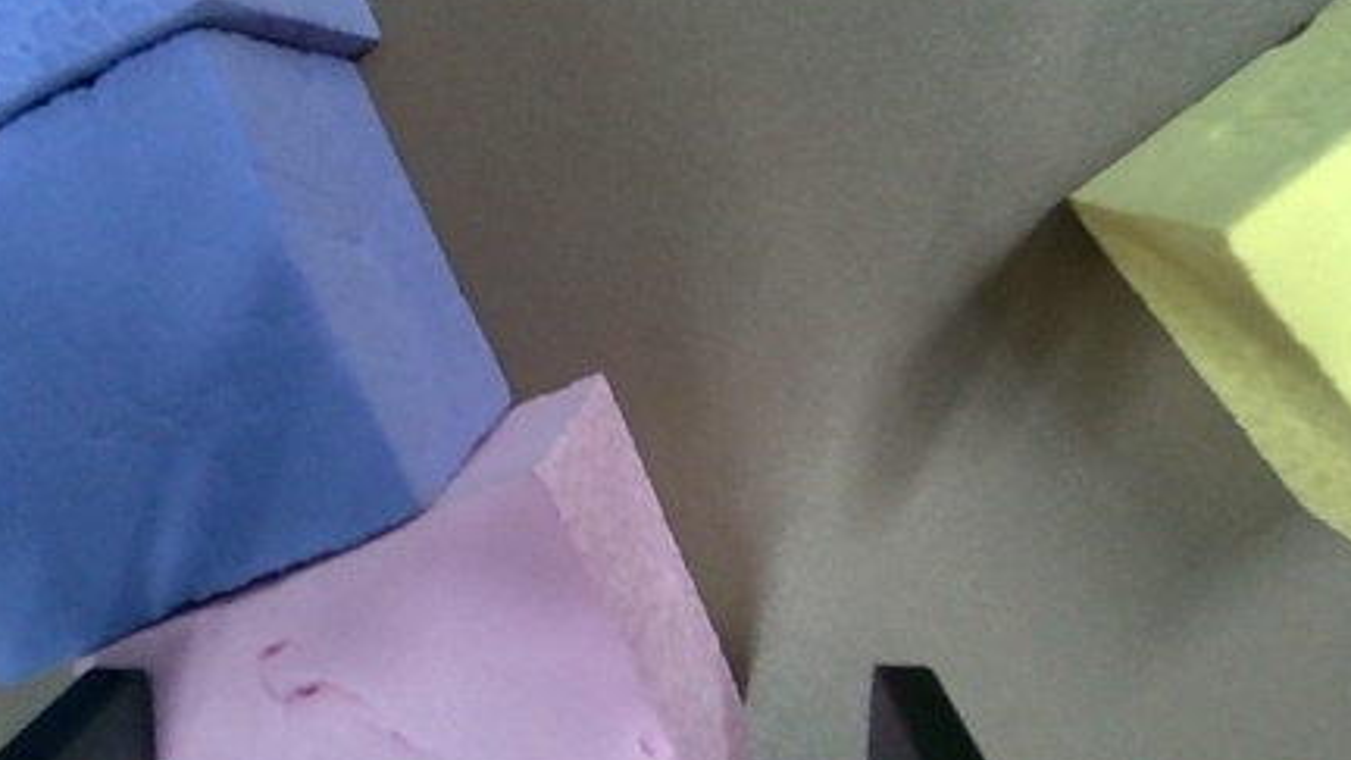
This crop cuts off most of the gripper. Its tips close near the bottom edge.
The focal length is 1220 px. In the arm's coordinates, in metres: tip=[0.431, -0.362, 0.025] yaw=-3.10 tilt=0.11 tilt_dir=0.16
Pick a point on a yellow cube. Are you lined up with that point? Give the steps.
Yellow cube: at (1349, 233)
Where the gripper would land: (515, 728)
Gap right in the image ≈ 0.090 m
Gap up in the image ≈ 0.069 m
Image right, in the arm's axes = (cos(yaw), sin(yaw)) = (cos(-3.10), sin(-3.10)) = (-0.999, -0.042)
Image up, in the arm's axes = (-sin(yaw), cos(yaw)) = (0.042, -0.999)
Move = gap right × image right + gap up × image up = 0.090 × (-0.999, -0.042) + 0.069 × (0.042, -0.999) = (-0.087, -0.073) m
Goal = tip + move = (0.431, -0.362) + (-0.087, -0.073) = (0.344, -0.435) m
Distance to move = √((-0.087)² + (-0.073)²) = 0.114 m
Lined up (within 0.02 m)? 0.114 ≥ 0.02, so no
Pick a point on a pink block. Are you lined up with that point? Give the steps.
Pink block: at (451, 749)
Where the gripper would land: (515, 728)
Gap right in the image ≈ -0.003 m
Gap up in the image ≈ 0.011 m
Image right, in the arm's axes = (cos(yaw), sin(yaw)) = (cos(-3.10), sin(-3.10)) = (-0.999, -0.042)
Image up, in the arm's axes = (-sin(yaw), cos(yaw)) = (0.042, -0.999)
Move = gap right × image right + gap up × image up = -0.003 × (-0.999, -0.042) + 0.011 × (0.042, -0.999) = (0.003, -0.011) m
Goal = tip + move = (0.431, -0.362) + (0.003, -0.011) = (0.434, -0.373) m
Distance to move = √(0.003² + (-0.011)²) = 0.011 m
Lined up (within 0.02 m)? 0.011 < 0.02, so yes
